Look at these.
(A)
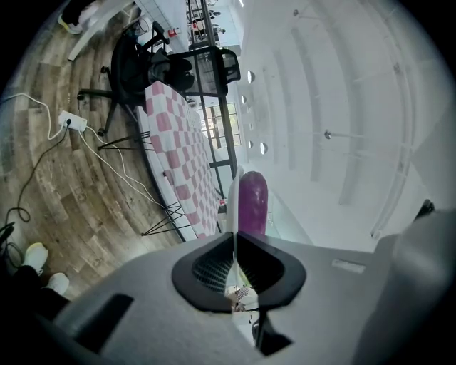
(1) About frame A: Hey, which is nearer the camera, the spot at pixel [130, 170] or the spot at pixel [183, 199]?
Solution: The spot at pixel [183, 199] is closer.
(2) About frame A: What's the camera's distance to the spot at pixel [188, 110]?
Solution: About 70.0 cm.
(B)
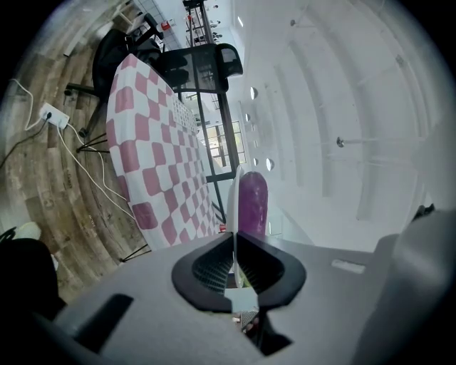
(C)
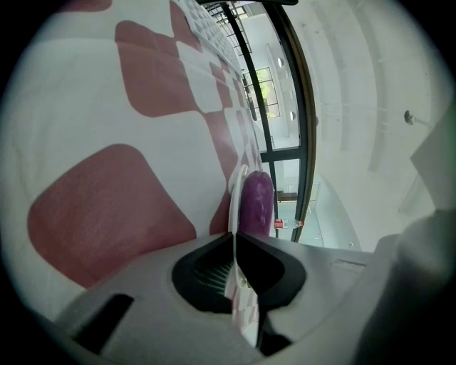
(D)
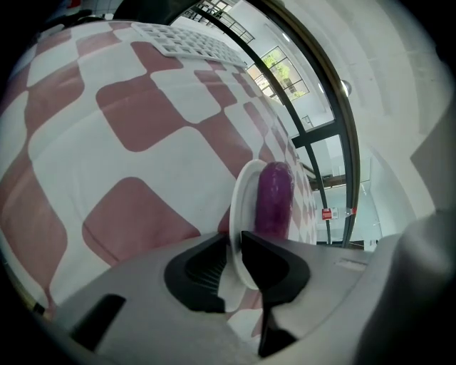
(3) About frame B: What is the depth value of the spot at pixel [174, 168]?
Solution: Its depth is about 45.8 cm.
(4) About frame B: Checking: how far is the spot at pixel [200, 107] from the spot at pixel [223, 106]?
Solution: The distance is about 23.3 cm.
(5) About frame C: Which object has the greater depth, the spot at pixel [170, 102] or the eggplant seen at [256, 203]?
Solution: That's the eggplant seen at [256, 203].
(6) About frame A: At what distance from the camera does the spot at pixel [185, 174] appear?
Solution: About 57.5 cm.
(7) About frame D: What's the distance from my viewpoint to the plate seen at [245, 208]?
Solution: 13.3 cm.
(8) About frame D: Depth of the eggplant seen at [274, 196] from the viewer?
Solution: 12.7 cm from the camera.
